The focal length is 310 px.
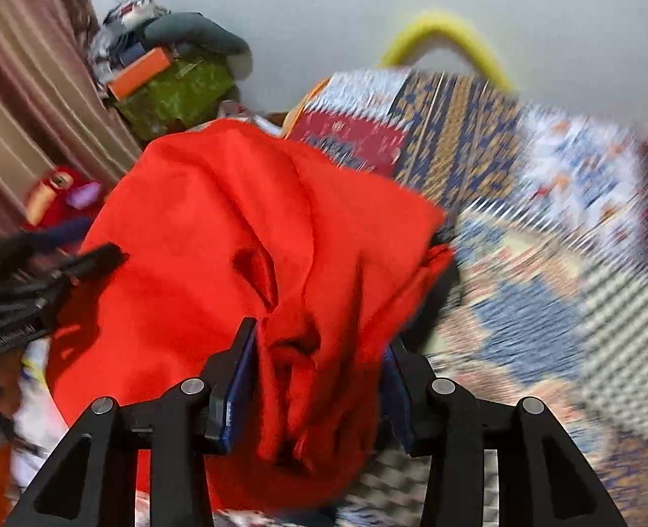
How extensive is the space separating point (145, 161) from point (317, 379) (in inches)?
7.88

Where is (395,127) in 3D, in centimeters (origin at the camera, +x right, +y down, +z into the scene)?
(9.5, -17.6, 37.1)

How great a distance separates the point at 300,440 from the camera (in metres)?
0.09

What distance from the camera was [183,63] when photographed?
1.02 meters

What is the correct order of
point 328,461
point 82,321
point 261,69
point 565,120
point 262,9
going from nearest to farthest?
point 328,461 → point 82,321 → point 565,120 → point 262,9 → point 261,69

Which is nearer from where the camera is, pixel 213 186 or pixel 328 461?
pixel 328 461

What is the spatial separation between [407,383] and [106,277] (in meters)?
0.17

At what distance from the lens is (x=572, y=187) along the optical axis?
0.920 ft

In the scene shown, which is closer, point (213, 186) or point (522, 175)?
point (213, 186)

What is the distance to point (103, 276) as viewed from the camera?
149 millimetres

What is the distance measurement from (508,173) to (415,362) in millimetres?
329

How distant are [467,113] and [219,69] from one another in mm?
1303

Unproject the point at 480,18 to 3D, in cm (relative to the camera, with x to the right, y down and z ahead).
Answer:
(52.5, -79.2, 67.7)

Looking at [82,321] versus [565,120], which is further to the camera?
[565,120]

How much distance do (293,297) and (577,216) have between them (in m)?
0.37

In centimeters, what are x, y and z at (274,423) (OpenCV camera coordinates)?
(-1.6, 5.2, 9.0)

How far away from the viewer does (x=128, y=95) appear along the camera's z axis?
3.120ft

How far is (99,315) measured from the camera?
5.48 inches

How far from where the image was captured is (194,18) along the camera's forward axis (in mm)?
894

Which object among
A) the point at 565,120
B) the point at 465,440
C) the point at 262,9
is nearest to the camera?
the point at 465,440

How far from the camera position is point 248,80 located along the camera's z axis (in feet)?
4.31

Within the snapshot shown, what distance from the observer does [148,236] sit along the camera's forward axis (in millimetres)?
163

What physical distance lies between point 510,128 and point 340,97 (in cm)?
24.5
